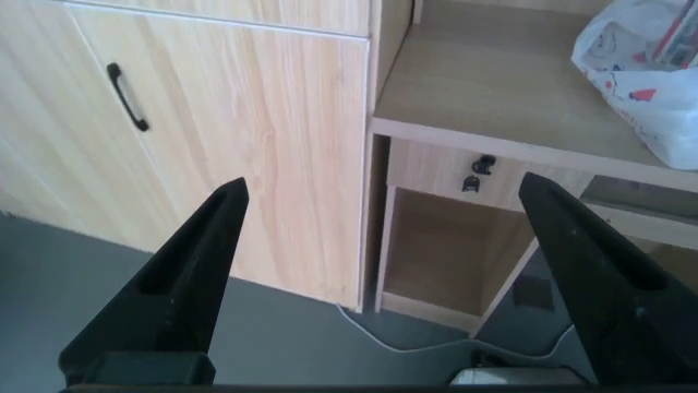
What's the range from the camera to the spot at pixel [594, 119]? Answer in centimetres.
50.9 cm
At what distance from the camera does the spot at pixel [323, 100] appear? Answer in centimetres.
51.4 cm
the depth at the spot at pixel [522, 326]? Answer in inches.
40.0 in
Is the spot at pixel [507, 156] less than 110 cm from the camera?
Yep
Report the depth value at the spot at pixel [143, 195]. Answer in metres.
0.873 m
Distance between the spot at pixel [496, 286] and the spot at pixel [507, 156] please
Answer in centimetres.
43.6 cm
